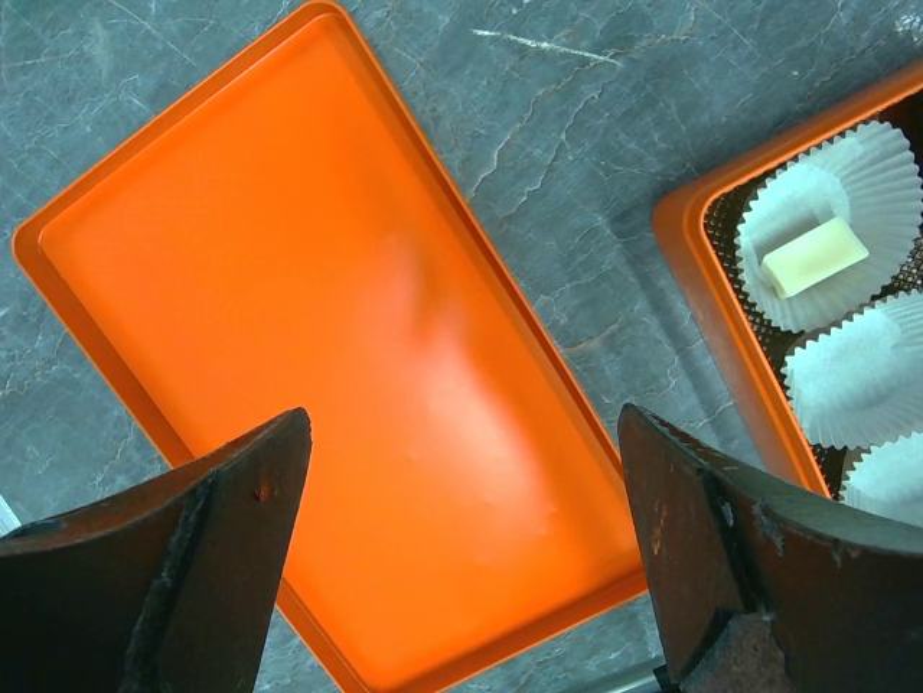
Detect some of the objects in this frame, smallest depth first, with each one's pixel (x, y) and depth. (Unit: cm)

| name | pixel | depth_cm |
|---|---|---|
| orange tray | [694, 227] | 21.2 |
| white paper cupcake liner | [867, 176] | 23.6 |
| pale yellow block | [829, 247] | 23.9 |
| white paper cupcake liner | [860, 383] | 25.7 |
| white paper cupcake liner | [887, 480] | 25.9 |
| orange tray | [286, 234] | 27.6 |

